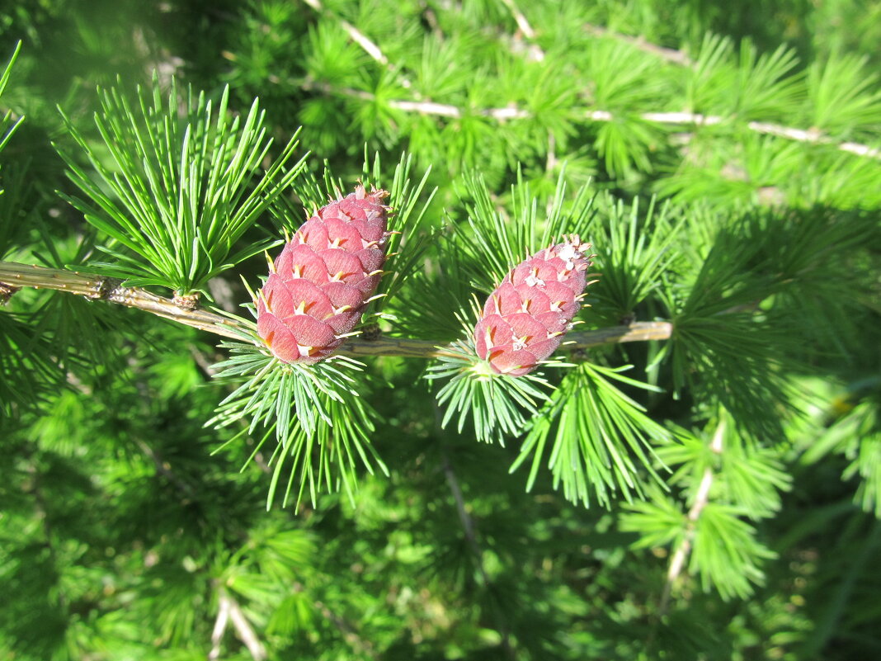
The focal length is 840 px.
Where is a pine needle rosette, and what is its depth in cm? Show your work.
Location: (176, 186)
Endpoints: (68, 202), (305, 163)
Size in the image = sqrt((305 - 68)^2 + (202 - 163)^2) = 240 px
Real size: about 4.1 cm
Distance from the camera = focal length * real size / size in the image = 840 * 4.1 / 240 = 14.3 cm
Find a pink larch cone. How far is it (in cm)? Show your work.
Location: (324, 277)
Endpoints: (279, 359), (375, 191)
Size in the image = sqrt((375 - 279)^2 + (359 - 191)^2) = 193 px
Real size: about 3.0 cm
Distance from the camera = focal length * real size / size in the image = 840 * 3.0 / 193 = 13.1 cm
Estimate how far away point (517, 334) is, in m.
0.14
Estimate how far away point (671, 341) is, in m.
0.18
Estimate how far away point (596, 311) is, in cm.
18.3
